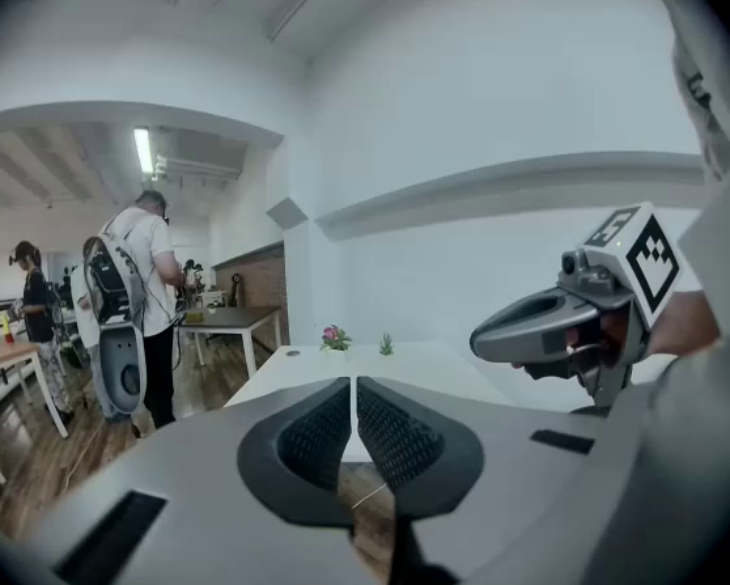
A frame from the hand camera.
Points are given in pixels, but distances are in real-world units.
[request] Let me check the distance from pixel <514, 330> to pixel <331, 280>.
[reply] Around 132.1 cm.
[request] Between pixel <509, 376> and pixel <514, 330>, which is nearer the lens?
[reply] Pixel <514, 330>.
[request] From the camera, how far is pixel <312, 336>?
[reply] Around 136.6 cm.
